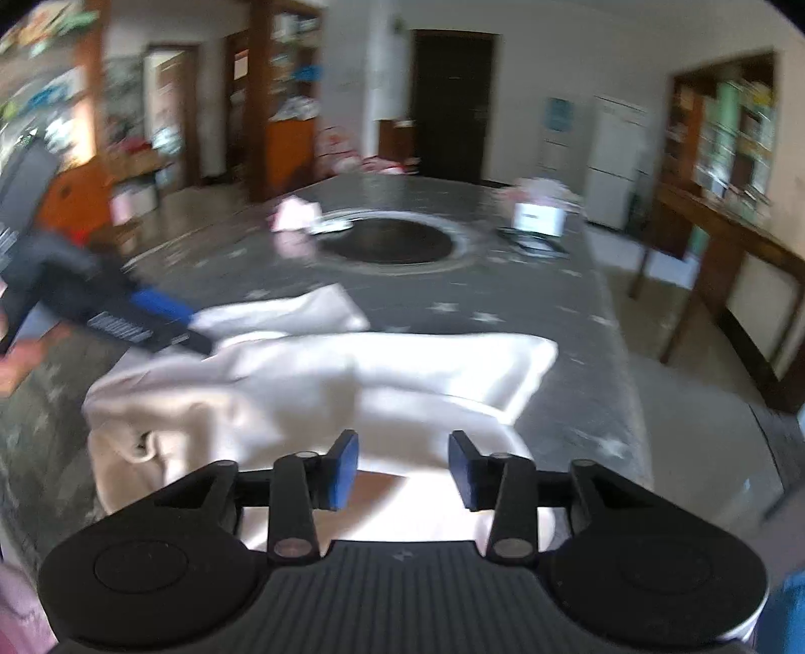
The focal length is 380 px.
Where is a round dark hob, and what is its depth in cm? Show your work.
Pixel: (392, 241)
Endpoints: (320, 238), (453, 243)
Span in pixels = √((453 - 320)² + (243 - 238)²) = 133 px
True span ≈ 20.5 cm
Distance = focal length · true span / span in pixels = 380 · 20.5 / 133 = 58.6 cm
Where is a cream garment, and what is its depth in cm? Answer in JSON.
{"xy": [272, 394], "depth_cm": 25.5}
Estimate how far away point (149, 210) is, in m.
3.131
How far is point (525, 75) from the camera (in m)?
3.188
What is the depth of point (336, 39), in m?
2.804
